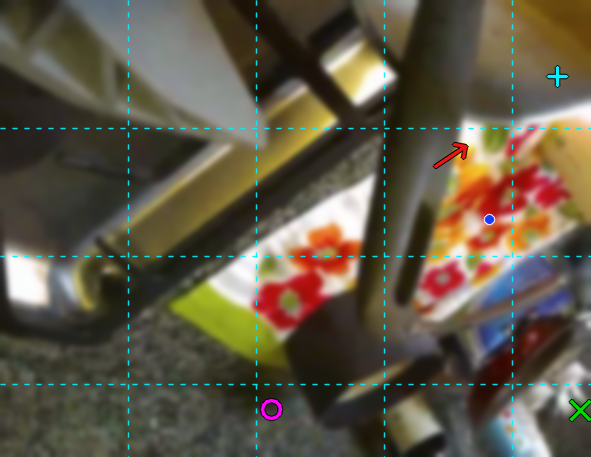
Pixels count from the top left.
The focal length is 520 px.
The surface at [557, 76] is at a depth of 0.185 m.
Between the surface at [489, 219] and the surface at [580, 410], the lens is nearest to the surface at [489, 219].
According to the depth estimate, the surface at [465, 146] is 0.396 m from the camera.
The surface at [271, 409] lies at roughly 0.620 m from the camera.
